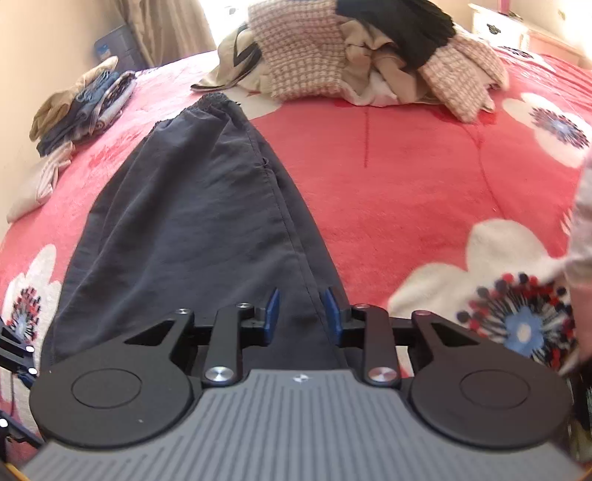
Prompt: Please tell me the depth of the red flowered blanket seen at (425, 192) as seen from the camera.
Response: 0.236 m.

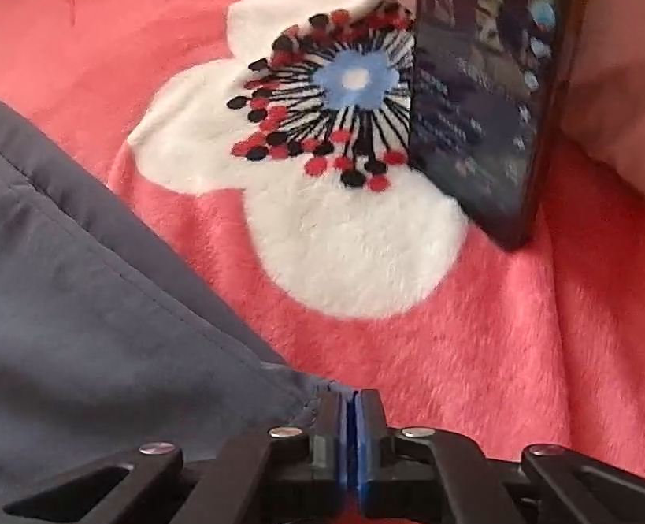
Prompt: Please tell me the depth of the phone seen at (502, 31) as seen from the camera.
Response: 0.169 m.

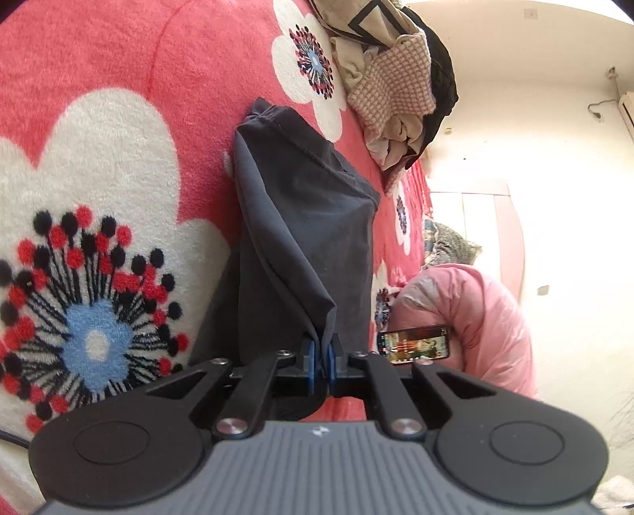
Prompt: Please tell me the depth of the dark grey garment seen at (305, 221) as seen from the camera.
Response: 0.208 m.

